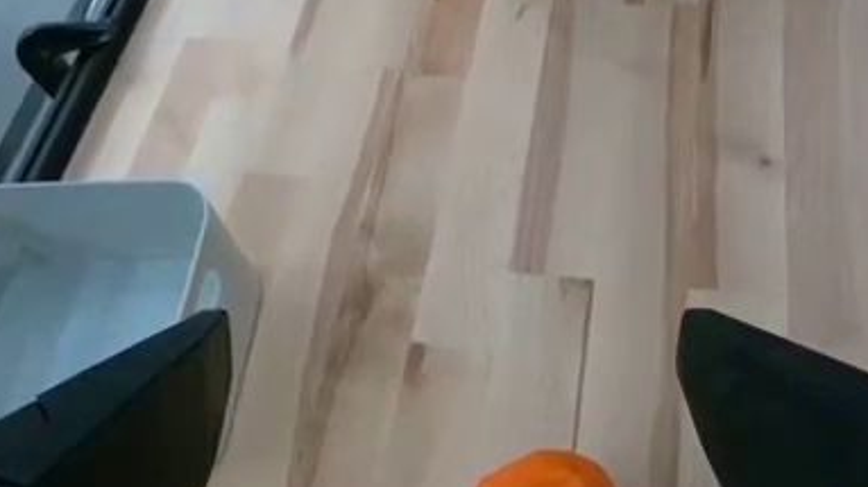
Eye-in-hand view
**Which way should I jog the tool to line it up with the white bin seen at (23, 304), left or right?**
left

**Find the depth of the white bin seen at (23, 304). (in cm)**
45.2

